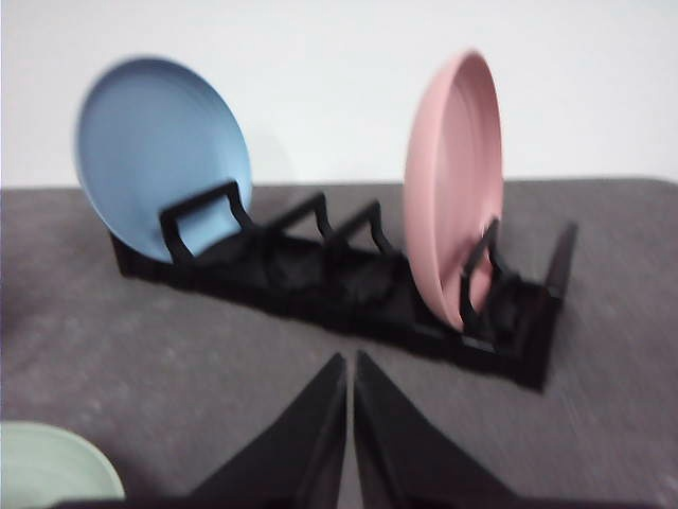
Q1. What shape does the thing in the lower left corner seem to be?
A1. Round, with a curved edge

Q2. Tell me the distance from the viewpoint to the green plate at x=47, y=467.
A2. 26.2 centimetres.

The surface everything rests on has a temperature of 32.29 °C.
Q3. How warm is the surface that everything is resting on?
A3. The surface is at 32.29 °C.

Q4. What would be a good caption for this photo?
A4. Two colourful dishes standing in a black rack.

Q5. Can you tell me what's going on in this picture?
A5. A blue dish and a pink dish stand upright in a black rack on a dark grey surface, with part of a pale green dish at the lower left and dark gripper fingers at the bottom.

